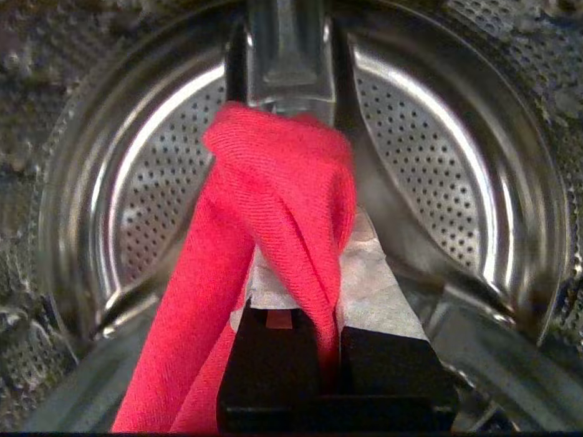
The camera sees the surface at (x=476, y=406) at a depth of 41.8 cm.
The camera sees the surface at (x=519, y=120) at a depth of 40.0 cm.
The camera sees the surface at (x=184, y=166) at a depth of 47.4 cm.
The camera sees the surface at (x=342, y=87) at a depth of 45.7 cm.
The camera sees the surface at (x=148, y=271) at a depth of 49.4 cm.
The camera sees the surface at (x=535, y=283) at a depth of 42.7 cm.
